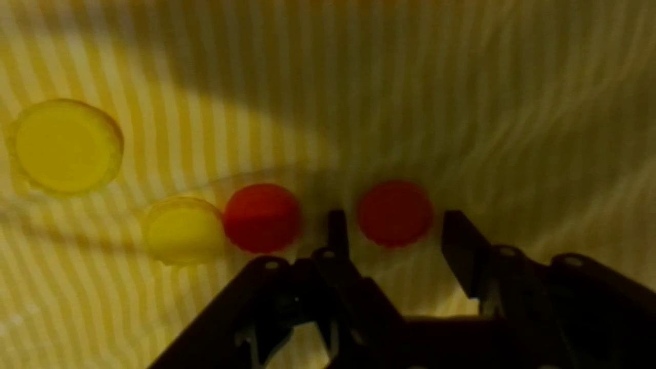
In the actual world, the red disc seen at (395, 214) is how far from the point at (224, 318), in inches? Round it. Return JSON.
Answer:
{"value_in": 3}
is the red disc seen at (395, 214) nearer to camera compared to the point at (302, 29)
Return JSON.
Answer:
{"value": false}
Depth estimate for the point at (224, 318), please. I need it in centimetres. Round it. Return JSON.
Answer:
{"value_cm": 9}
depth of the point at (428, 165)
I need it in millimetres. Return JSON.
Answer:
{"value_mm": 149}
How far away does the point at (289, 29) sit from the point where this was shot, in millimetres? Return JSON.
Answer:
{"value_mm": 127}
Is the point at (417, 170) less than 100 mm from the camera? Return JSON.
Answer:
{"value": false}
